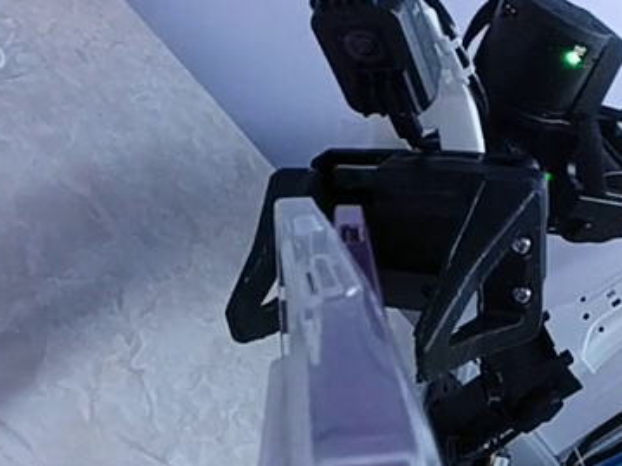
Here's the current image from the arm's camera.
pixel (16, 293) depth value ... 317 mm
pixel (421, 265) depth value ... 253 mm
pixel (558, 120) depth value ... 292 mm
pixel (44, 200) depth value ... 382 mm
pixel (295, 161) depth value ... 779 mm
pixel (227, 125) depth value ... 684 mm
